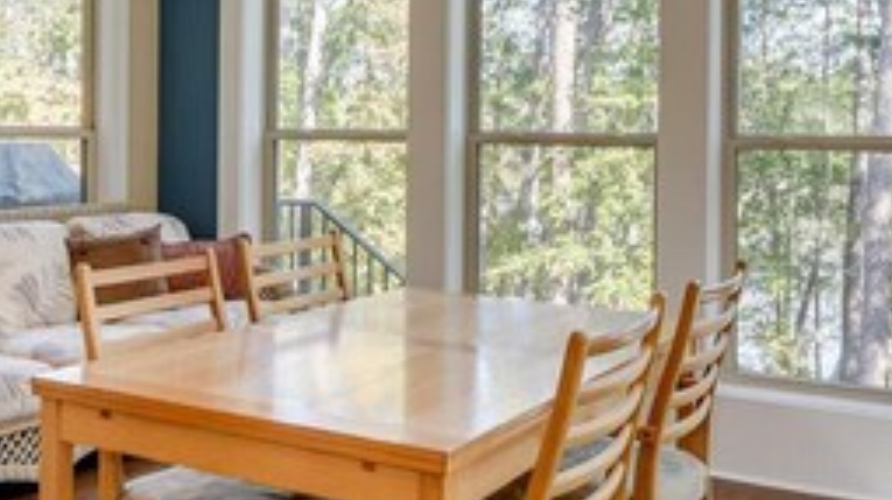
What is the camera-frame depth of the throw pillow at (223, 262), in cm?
461.7
